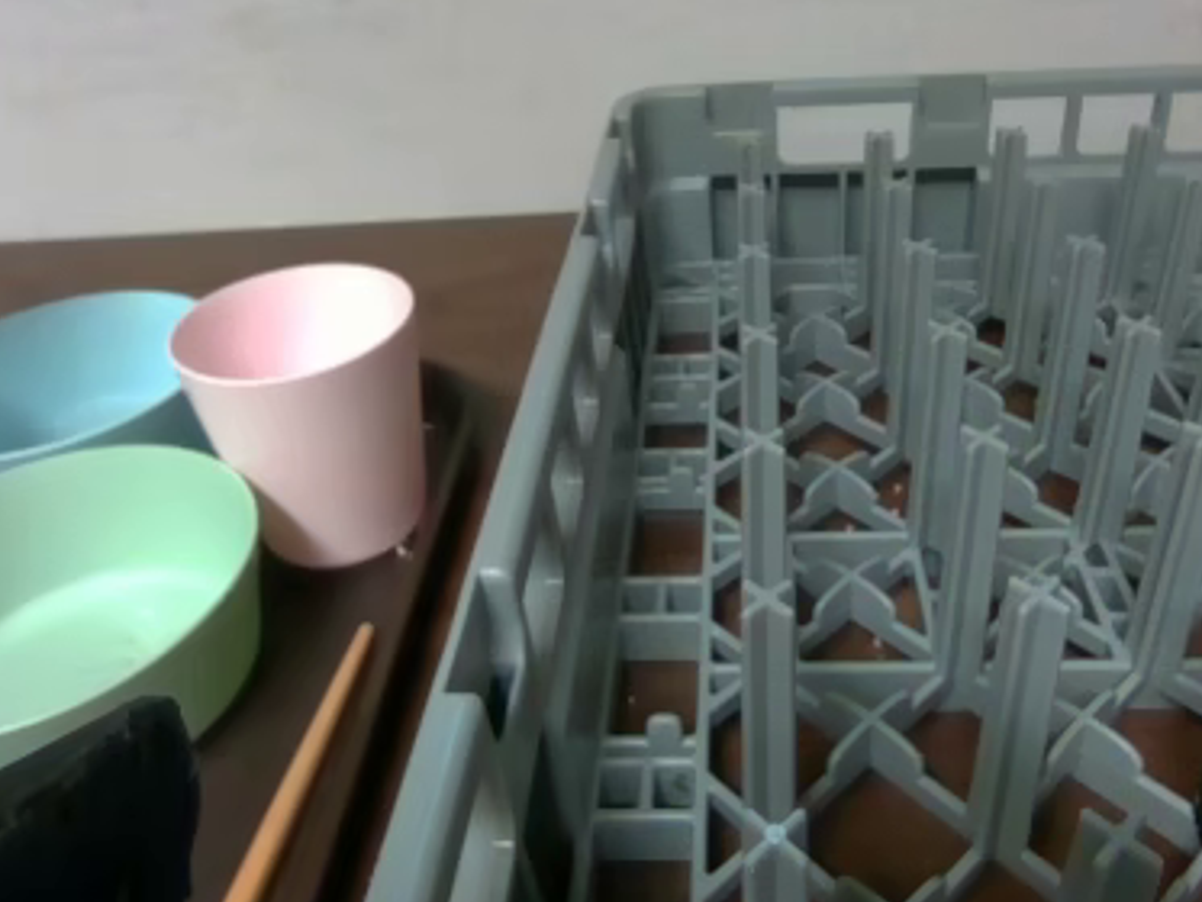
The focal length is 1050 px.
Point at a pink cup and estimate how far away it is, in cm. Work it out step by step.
Location: (298, 339)
Opposite edges: (289, 269), (308, 565)
Span in pixels = √((308 − 289)² + (565 − 269)²) = 297 px
True span ≈ 10.0 cm
Depth = focal length × true span / span in pixels = 1050 × 10.0 / 297 = 35.4 cm
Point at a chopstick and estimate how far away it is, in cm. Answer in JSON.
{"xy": [269, 842], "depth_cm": 26.1}
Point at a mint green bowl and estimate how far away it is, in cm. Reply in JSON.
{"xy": [56, 600], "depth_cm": 33.6}
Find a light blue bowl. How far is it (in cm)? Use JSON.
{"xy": [56, 381], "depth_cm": 42.7}
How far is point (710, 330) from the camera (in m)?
0.454
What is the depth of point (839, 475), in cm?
35.0
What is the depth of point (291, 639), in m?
0.327
